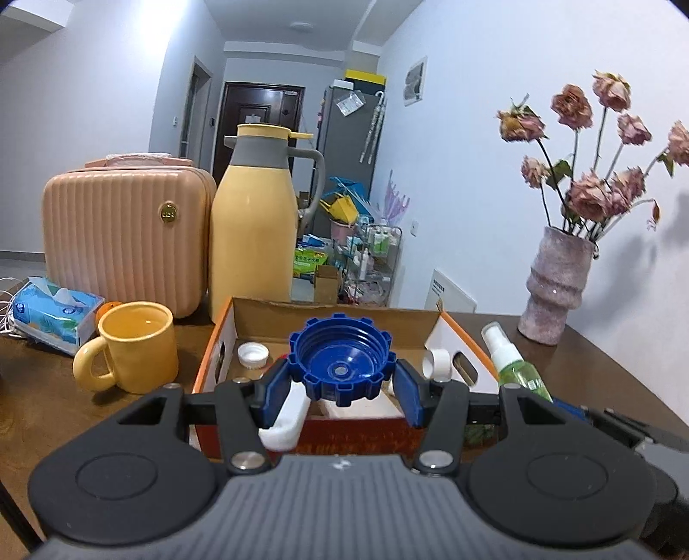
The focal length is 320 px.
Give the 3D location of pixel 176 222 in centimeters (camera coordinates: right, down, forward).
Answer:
(-23.5, -9.1, 40.3)

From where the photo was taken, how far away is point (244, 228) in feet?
1.421

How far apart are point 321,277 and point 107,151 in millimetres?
2127

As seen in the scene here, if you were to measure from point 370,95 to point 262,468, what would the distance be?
3.226m

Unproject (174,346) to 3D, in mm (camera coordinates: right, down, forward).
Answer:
(-204, 70, 348)

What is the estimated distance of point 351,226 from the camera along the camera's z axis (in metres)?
2.522

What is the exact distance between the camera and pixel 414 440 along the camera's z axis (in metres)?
0.280

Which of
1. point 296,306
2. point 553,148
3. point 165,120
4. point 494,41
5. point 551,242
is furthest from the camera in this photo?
point 165,120

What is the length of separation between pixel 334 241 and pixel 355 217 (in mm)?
405

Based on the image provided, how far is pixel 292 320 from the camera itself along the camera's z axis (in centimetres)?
46.2

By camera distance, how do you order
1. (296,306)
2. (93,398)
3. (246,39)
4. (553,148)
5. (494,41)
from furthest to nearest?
(246,39) > (494,41) > (553,148) > (296,306) > (93,398)

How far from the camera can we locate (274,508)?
45 mm

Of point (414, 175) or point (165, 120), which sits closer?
point (414, 175)

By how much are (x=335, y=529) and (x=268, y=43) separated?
4.892 m

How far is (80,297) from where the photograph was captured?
354 millimetres

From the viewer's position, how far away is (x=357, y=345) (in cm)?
16.7

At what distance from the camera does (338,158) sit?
2.842 meters

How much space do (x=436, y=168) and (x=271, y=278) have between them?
1498 mm

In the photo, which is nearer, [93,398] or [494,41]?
[93,398]

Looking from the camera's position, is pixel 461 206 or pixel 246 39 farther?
pixel 246 39

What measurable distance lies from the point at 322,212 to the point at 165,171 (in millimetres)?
2672

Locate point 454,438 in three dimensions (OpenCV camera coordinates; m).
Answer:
(0.027, 0.036, 0.068)

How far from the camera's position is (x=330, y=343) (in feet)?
0.552
